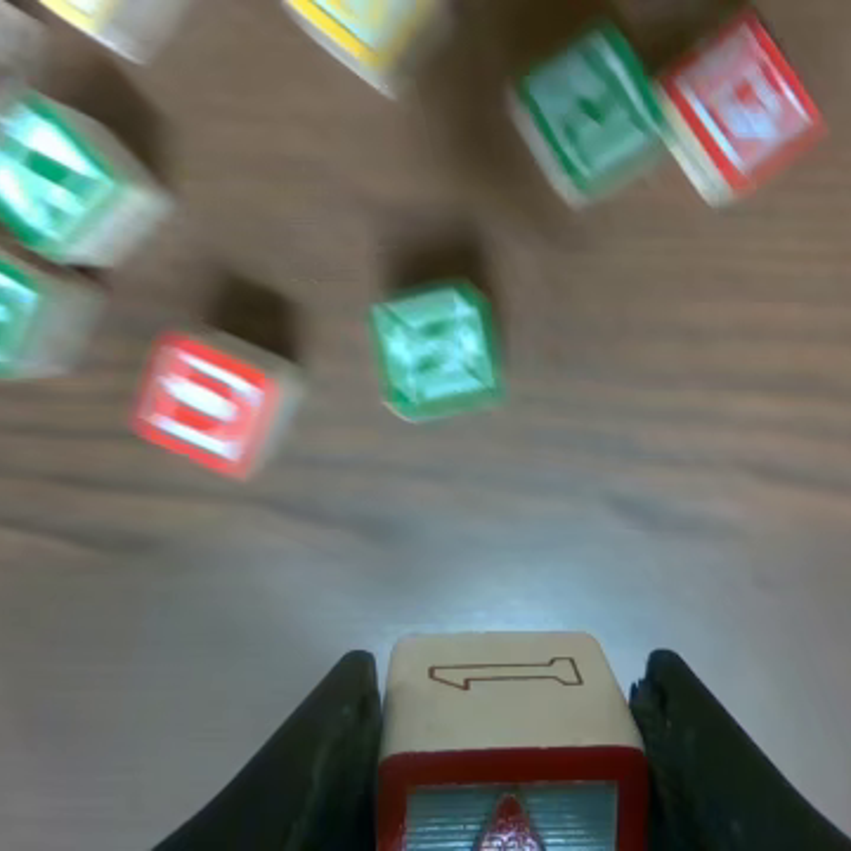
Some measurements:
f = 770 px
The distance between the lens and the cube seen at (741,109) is 0.192 meters.
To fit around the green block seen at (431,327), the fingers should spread 0.031 meters.
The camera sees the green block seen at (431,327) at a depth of 0.201 meters.
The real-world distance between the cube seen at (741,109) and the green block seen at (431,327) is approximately 0.096 meters.
